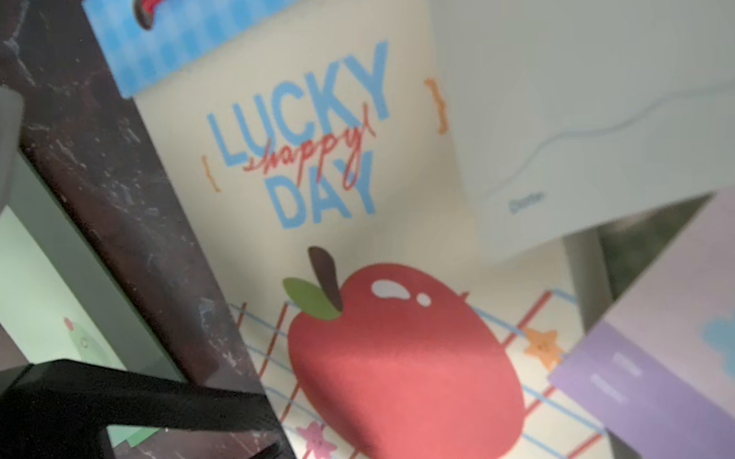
Seen from the camera, point (4, 226) lies at a depth of 204 mm.
Depth-wise, of point (203, 435) and point (680, 185), the nearer is point (680, 185).
By my estimate, point (377, 439) is 122 mm from the camera.
The nearer to the camera, of point (168, 226) and point (175, 404), is point (175, 404).
Relative to the camera, point (107, 14) sits at a depth of 113 mm.
